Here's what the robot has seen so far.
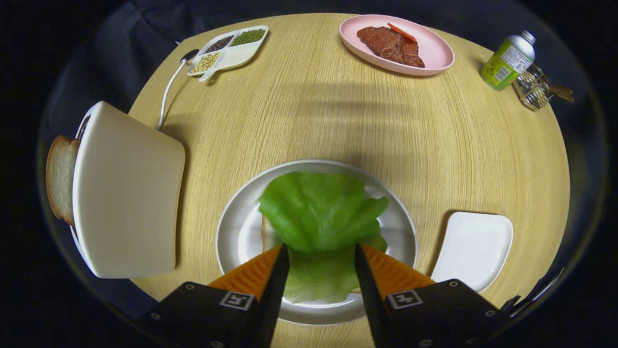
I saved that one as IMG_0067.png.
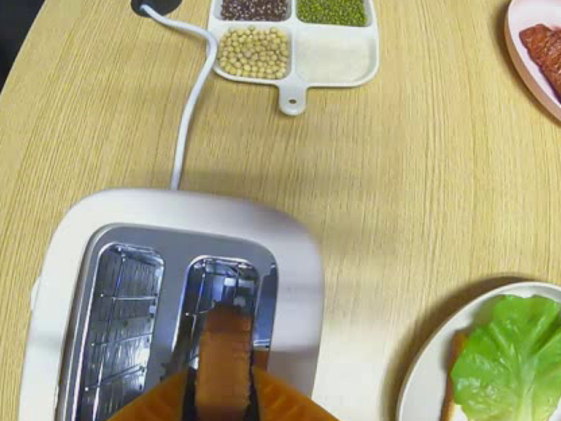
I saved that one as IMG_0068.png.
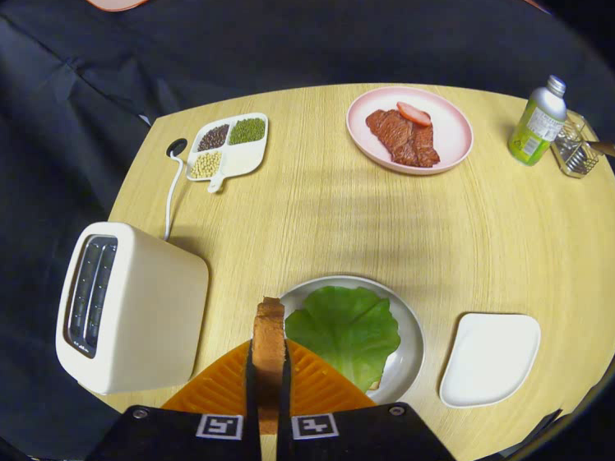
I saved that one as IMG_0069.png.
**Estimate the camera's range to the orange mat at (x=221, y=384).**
It's 3.5 in away.

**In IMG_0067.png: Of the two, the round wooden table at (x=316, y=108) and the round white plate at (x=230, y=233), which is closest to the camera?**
The round white plate, by the look of it.

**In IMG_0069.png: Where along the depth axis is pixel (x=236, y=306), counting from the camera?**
13.4 in or so.

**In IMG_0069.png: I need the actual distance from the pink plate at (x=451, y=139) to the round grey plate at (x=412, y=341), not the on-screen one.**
About 13.9 in.

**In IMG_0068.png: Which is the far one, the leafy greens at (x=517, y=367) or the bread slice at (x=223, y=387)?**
The leafy greens is more distant.

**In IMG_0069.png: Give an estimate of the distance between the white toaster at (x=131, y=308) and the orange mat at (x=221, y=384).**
My estimate is 7.4 in.

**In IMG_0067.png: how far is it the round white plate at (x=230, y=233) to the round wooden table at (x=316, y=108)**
Around 7.9 in, point to point.

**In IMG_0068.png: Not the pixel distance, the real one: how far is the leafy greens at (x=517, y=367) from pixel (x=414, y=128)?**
roughly 9.9 in

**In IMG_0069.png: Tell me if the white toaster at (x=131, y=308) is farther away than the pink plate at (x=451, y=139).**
No

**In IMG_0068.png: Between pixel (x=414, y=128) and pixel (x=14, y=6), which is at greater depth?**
It would be pixel (x=14, y=6).

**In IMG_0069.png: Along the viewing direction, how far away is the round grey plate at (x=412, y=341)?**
Looks like 10.4 in.

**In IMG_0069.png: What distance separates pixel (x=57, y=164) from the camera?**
It's about 24.5 in away.

